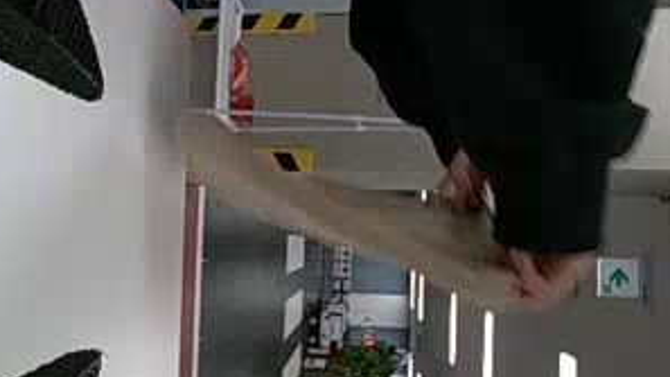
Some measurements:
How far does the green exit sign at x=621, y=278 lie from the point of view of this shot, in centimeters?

281.8

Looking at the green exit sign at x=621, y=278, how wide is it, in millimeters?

236

